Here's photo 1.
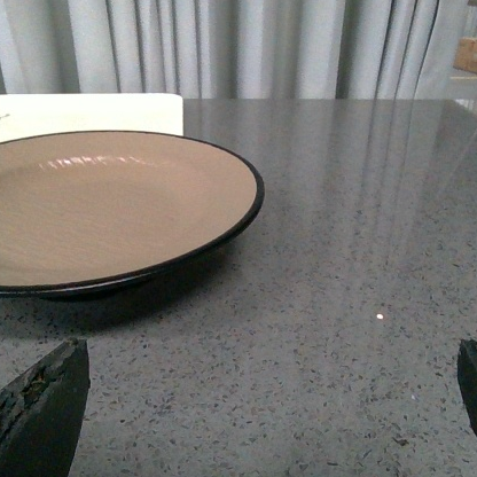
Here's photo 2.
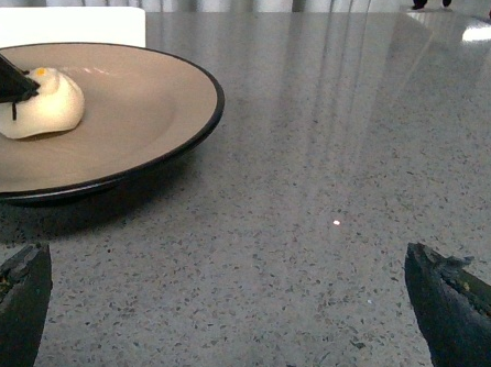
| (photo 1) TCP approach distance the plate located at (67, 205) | 0.217 m. |
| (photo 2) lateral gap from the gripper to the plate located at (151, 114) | Left: 0.031 m. |
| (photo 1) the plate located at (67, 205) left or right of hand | Left. |
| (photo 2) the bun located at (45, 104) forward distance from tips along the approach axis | 0.167 m. |
